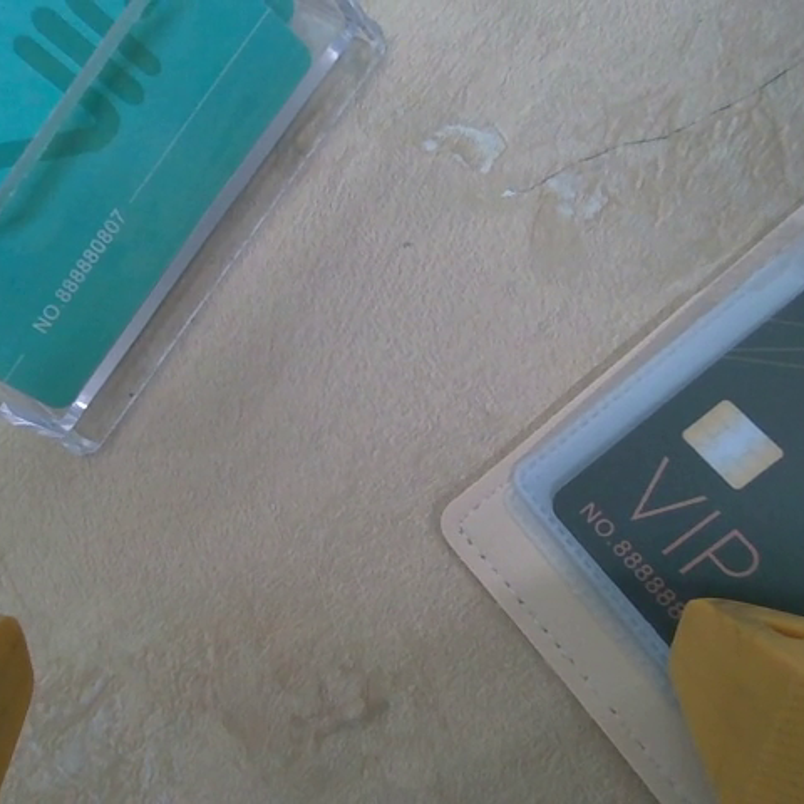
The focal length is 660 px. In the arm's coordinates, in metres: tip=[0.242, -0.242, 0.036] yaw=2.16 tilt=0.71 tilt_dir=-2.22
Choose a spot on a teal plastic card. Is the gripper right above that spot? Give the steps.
Teal plastic card: pixel (32, 302)
Going straight down, the gripper lands at: (378, 618)
Offset right in the image: about -0.060 m
Offset up in the image: about 0.057 m
Image right, in the arm's axes = (cos(yaw), sin(yaw)) = (cos(2.16), sin(2.16)) = (-0.556, 0.831)
Image up, in the arm's axes = (-sin(yaw), cos(yaw)) = (-0.831, -0.556)
Move = offset right * image right + offset up * image up = -0.060 * (-0.556, 0.831) + 0.057 * (-0.831, -0.556) = (-0.014, -0.082) m
New position = tip + move = (0.242, -0.242) + (-0.014, -0.082) = (0.228, -0.324) m
Distance to move = sqrt((-0.014)^2 + (-0.082)^2) = 0.083 m
Lined up (within 0.02 m)? 0.083 >= 0.02, so no
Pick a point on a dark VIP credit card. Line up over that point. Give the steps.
Dark VIP credit card: pixel (742, 493)
Going straight down, the gripper lands at: (378, 618)
Offset right in the image: about 0.058 m
Offset up in the image: about 0.022 m
Image right, in the arm's axes = (cos(yaw), sin(yaw)) = (cos(2.16), sin(2.16)) = (-0.556, 0.831)
Image up, in the arm's axes = (-sin(yaw), cos(yaw)) = (-0.831, -0.556)
Move = offset right * image right + offset up * image up = 0.058 * (-0.556, 0.831) + 0.022 * (-0.831, -0.556) = (-0.051, 0.036) m
New position = tip + move = (0.242, -0.242) + (-0.051, 0.036) = (0.191, -0.206) m
Distance to move = sqrt((-0.051)^2 + 0.036^2) = 0.062 m
Lined up before moving (within 0.02 m)? 0.062 >= 0.02, so no
